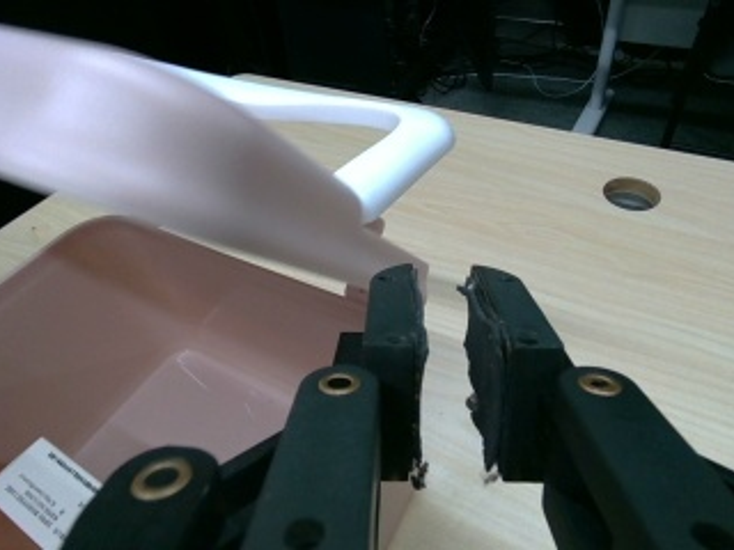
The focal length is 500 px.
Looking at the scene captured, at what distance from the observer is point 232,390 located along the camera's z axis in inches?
13.83

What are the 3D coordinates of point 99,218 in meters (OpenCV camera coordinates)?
(-0.151, -0.032, 0.292)

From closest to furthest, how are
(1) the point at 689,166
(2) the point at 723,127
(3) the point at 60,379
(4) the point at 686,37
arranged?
(3) the point at 60,379, (1) the point at 689,166, (4) the point at 686,37, (2) the point at 723,127

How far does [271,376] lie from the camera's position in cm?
35.5

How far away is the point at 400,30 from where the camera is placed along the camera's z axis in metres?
1.857

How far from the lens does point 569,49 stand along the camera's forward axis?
6.376 ft

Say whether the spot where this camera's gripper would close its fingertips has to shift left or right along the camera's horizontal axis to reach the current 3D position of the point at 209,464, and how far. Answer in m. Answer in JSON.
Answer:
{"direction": "left", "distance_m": 0.034}

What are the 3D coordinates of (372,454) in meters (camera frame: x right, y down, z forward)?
(0.001, 0.021, 0.057)

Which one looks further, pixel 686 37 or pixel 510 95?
pixel 510 95

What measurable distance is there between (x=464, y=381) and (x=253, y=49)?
59.09 inches

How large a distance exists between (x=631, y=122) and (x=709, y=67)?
60.6cm

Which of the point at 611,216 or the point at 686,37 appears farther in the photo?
the point at 686,37

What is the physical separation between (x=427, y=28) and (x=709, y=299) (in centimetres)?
183.9

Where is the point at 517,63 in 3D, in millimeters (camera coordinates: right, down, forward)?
(608, -857, 1970)

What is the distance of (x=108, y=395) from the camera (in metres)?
0.344

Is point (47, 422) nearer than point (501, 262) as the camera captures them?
Yes

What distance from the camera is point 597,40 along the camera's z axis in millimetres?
1838

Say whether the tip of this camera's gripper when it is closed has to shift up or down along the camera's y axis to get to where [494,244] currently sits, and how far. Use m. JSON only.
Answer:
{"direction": "up", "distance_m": 0.033}

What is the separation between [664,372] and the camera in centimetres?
31.5

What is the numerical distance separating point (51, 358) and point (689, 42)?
1.717m

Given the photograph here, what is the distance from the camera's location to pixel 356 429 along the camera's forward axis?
6.1 centimetres

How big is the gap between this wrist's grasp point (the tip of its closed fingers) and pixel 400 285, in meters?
0.019

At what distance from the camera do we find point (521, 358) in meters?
0.074

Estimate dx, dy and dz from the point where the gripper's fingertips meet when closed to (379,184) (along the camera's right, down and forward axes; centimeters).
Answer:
(-1.2, -3.2, 3.1)

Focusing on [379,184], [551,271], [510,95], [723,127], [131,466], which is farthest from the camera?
[510,95]

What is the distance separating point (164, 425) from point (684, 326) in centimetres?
36.4

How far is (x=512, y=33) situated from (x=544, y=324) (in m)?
2.412
